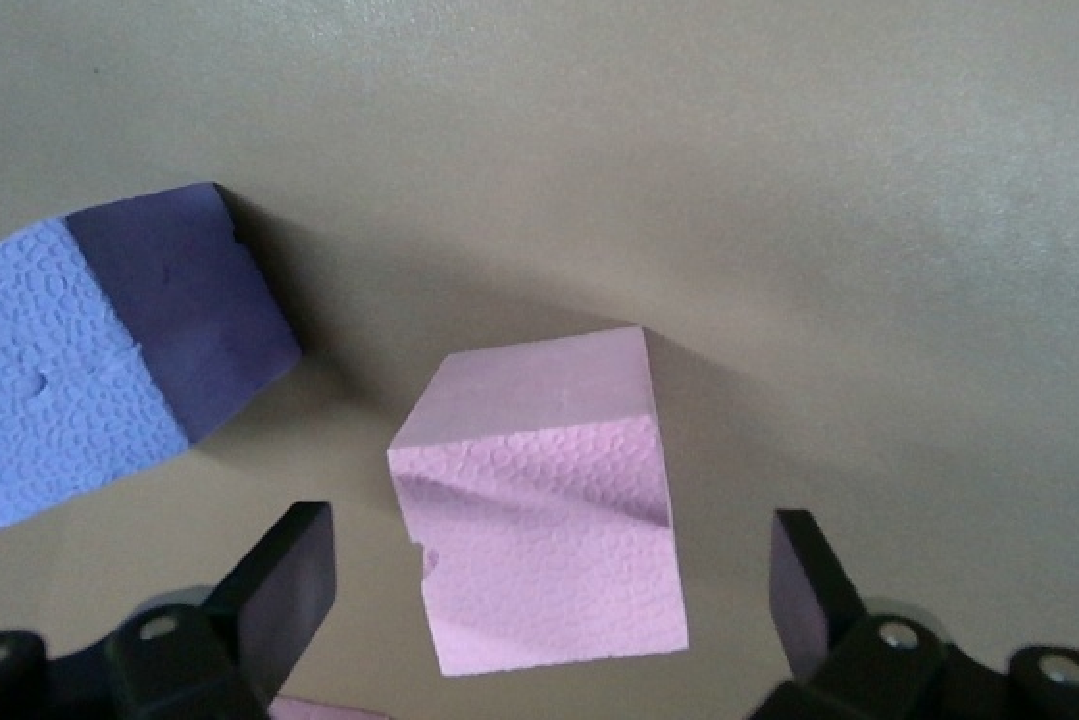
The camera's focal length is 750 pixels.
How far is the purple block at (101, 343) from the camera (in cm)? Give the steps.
Real span: about 5.8 cm
Edge pixels: (50, 219), (152, 465)
Apparent span = sqrt((152 - 50)^2 + (465 - 219)^2) = 266 px
Distance = focal length * real span / apparent span = 750 * 5.8 / 266 = 16.4 cm
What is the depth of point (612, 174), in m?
0.210
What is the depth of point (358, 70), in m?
0.207
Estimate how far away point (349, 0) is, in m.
0.203
